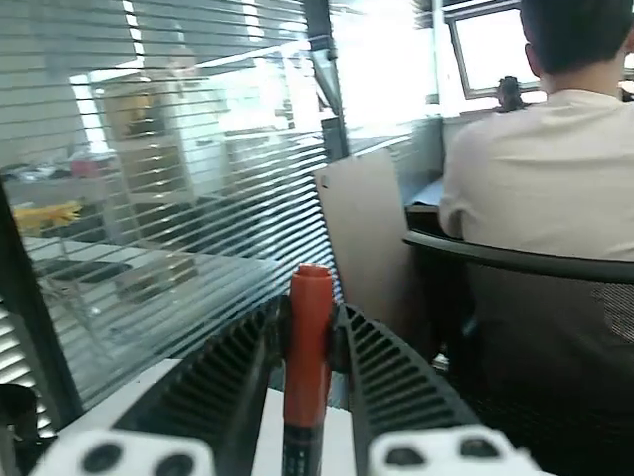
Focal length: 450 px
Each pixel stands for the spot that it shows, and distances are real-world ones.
Input: What is the Euclidean distance between the spot at (154,406) and the spot at (449,73)?
Output: 212.3cm.
Input: depth of the red marker at (310,349)
Output: 13.2cm.
Input: Which of the two, the spot at (51,18) or the spot at (285,133), is further from the camera?
Output: The spot at (285,133).
Input: Is the spot at (1,154) nearer the camera than the spot at (156,422) is?
Output: Nope.
Input: Compute the norm of the vector from the red marker at (310,349) to the spot at (51,18).
Output: 77.1cm.
Input: The spot at (74,263) from the spot at (1,154), distance?
Output: 18.2cm.
Input: In this picture, how far from the camera is the spot at (154,406)?
Output: 8.9cm.
Input: Camera-to-spot at (449,73) range?
Output: 197.6cm.
